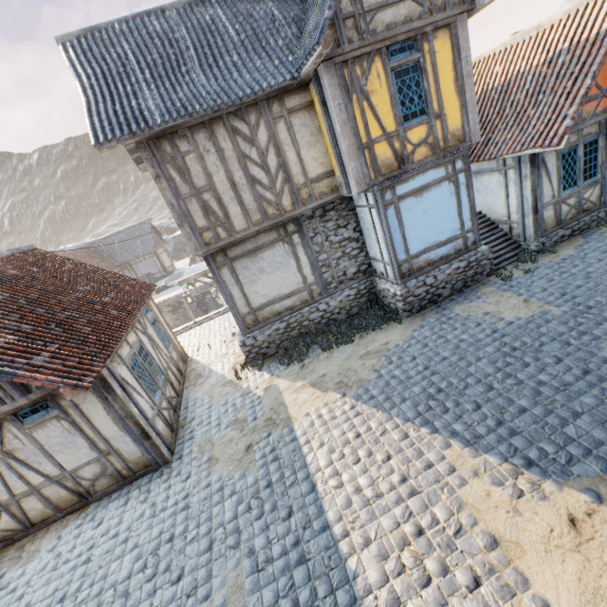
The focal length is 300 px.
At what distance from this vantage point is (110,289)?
10203 millimetres

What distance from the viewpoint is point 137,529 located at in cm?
608

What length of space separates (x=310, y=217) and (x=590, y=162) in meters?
9.11

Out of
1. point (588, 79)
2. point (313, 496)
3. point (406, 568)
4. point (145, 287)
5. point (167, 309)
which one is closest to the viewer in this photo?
point (406, 568)

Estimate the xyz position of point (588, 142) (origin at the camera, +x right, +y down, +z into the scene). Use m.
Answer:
(8.85, -4.99, 9.42)

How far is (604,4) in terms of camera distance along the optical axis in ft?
24.5

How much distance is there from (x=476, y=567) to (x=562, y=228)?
10729mm

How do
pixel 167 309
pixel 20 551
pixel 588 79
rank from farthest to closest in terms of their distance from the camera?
pixel 167 309 > pixel 588 79 > pixel 20 551

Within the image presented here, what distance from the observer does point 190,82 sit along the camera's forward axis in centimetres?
729

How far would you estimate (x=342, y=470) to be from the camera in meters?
5.63

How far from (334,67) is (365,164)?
7.34 feet

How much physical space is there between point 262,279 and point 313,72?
5.52 m

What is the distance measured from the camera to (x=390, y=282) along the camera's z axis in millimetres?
9672

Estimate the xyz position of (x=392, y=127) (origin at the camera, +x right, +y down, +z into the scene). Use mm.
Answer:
(2296, -4556, 7859)

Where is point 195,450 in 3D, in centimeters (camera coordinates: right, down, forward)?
(-266, 363, 751)

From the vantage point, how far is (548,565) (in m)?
3.62

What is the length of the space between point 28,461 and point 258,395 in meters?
5.11

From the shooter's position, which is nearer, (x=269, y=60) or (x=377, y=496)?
(x=377, y=496)

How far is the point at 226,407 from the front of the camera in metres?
8.61

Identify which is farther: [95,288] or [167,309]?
[167,309]

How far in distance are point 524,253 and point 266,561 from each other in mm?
11130

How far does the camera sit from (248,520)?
5.43 metres

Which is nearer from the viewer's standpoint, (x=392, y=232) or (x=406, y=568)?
(x=406, y=568)
